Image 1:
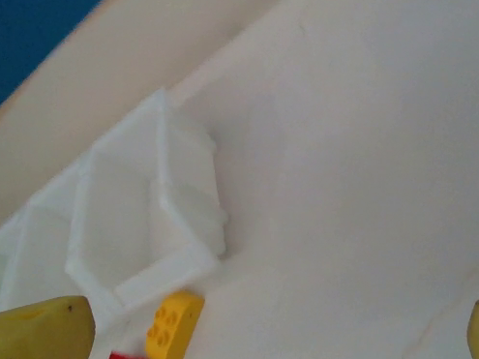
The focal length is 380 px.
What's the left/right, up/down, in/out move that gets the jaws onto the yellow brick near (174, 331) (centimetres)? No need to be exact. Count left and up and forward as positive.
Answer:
(8, -17, 15)
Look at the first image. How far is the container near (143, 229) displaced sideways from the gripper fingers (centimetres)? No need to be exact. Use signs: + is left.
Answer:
14
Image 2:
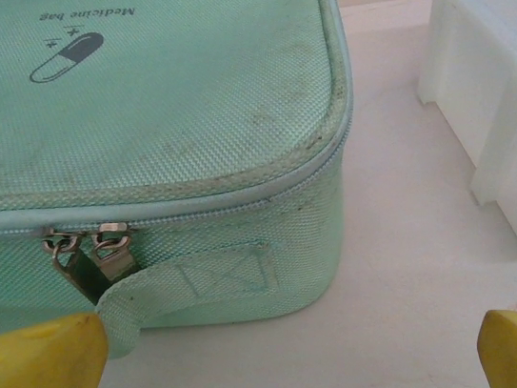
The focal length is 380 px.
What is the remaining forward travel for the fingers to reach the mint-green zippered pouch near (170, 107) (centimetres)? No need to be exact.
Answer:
6
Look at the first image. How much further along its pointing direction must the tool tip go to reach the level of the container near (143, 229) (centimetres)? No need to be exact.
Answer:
26
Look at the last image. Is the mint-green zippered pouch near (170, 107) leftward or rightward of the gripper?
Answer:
left
